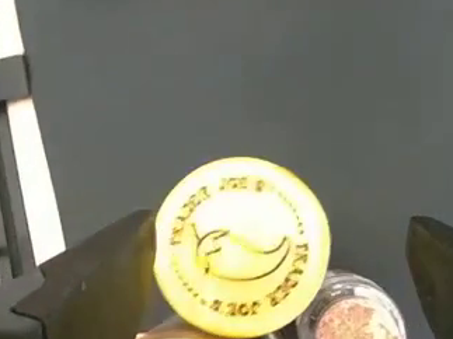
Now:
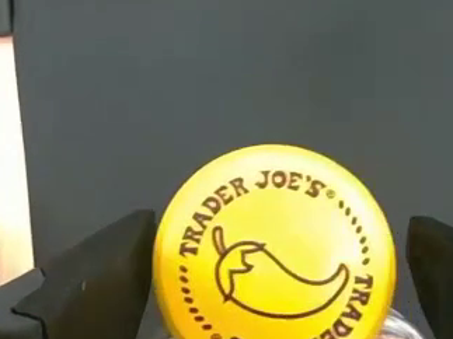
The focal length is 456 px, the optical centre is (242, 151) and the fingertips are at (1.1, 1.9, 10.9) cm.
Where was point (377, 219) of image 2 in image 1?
[310, 201]
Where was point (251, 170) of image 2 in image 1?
[213, 179]
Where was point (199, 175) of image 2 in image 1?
[178, 188]
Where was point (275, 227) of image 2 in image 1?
[234, 217]
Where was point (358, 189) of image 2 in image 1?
[294, 182]
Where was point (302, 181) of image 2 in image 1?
[249, 182]
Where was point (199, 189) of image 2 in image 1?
[178, 198]
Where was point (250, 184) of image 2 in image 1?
[212, 189]
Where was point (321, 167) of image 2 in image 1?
[265, 170]
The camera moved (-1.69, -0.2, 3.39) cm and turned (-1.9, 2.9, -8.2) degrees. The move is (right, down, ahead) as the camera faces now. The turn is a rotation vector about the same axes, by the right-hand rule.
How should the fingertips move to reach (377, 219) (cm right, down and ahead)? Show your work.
Same point in image 1: (310, 201)
Lens distortion: small
Corrected for the turn = (310, 201) rotated by (1.9, -2.9, 8.2) degrees = (280, 193)
Disparity in x = 280 - 377 = -97 px
Pixels from centre = 280 - 242 = 38 px
Depth = (focal length * move right - pixels from centre * move ahead) / disparity = (456 * (-1.69) - 38 * 3.39) / (-97) = (-770.64 - 128.82) / (-97) = -899.46 / (-97) = 9.3 cm
Right of the camera = (x - centre x) * depth / focal length = (377 - 242) * 9.3 / 456 = 2.8 cm
Down from the camera = (y - centre y) * depth / focal length = (219 - 151) * 9.3 / 456 = 1.4 cm
From the fingertips = (right, down, depth) - fingertips = (2.8, 1.4, 9.3) - (1.1, 1.9, 10.9) = (1.7, -0.5, -1.6) cm
If I closed now, would that point be between the fingertips? maybe
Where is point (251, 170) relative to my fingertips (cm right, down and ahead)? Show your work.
Same point in image 1: (213, 179)
Lens distortion: small
Corrected for the turn = (213, 179) rotated by (1.9, -2.9, 8.2) degrees = (187, 158)
Disparity in x = 187 - 251 = -64 px
Pixels from centre = 187 - 242 = -55 px
Depth = (focal length * move right - pixels from centre * move ahead) / disparity = (456 * (-1.69) - (-55) * 3.39) / (-64) = (-770.64 - (-186.45)) / (-64) = -584.19 / (-64) = 9.1 cm
Right of the camera = (x - centre x) * depth / focal length = (251 - 242) * 9.1 / 456 = 0.2 cm
Down from the camera = (y - centre y) * depth / focal length = (170 - 151) * 9.1 / 456 = 0.4 cm
From the fingertips = (right, down, depth) - fingertips = (0.2, 0.4, 9.1) - (1.1, 1.9, 10.9) = (-0.9, -1.5, -1.8) cm
If I closed now, would that point be between the fingertips? no
